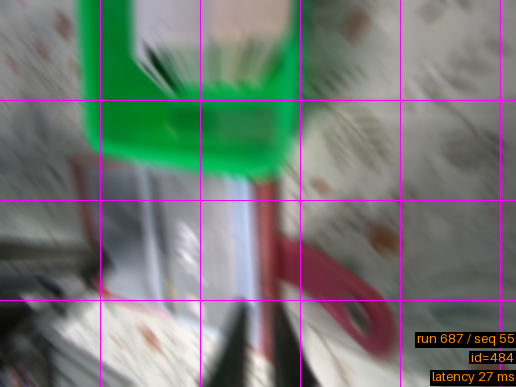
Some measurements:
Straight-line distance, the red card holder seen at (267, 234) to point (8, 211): 33.1 cm.
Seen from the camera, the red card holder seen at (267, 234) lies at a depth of 10.5 cm.
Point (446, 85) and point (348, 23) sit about 4.2 cm from each other.
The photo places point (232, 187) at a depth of 10.4 cm.
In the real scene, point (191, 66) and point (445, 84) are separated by 9.1 cm, point to point.
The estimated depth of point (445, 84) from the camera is 7.4 cm.
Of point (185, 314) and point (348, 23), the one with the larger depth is point (185, 314).
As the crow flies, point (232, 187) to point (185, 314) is 8.5 cm.
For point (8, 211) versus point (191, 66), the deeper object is point (8, 211).
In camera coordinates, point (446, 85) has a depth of 7.4 cm.
